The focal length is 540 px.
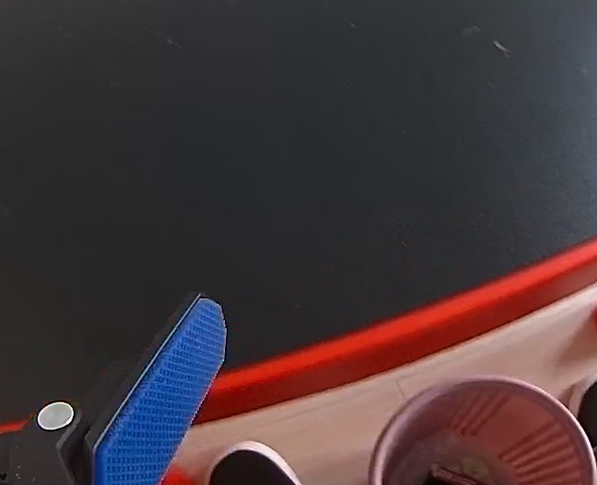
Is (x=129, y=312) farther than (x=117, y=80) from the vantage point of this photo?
No

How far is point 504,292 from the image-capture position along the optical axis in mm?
247

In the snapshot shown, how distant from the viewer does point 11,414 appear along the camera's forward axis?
22.5 cm

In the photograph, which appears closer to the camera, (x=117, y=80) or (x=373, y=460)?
(x=117, y=80)

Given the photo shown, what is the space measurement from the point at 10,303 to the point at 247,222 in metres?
0.14

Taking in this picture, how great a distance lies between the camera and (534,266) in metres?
0.25

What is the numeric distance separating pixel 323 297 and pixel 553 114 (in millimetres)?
188

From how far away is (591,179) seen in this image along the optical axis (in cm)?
27.6

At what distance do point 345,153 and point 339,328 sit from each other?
10.2 centimetres

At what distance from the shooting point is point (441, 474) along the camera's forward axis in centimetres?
60.4

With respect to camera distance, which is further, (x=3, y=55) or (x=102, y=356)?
(x=3, y=55)

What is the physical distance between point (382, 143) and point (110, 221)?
6.20 inches

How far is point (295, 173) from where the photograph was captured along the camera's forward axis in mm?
289

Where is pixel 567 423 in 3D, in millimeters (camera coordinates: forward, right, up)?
(452, 244, -184)

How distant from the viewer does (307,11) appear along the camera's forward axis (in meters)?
0.36

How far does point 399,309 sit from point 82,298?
6.11 inches

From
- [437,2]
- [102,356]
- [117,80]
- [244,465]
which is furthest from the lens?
[244,465]

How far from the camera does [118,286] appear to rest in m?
0.26

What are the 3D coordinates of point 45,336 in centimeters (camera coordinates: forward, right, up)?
(24.6, -12.8, -5.0)

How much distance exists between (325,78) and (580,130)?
0.542ft

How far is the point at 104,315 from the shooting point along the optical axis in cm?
25.1

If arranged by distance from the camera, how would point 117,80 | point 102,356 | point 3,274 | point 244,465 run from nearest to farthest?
point 102,356
point 3,274
point 117,80
point 244,465

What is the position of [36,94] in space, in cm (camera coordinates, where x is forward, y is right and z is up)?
(33.1, -18.6, 9.0)
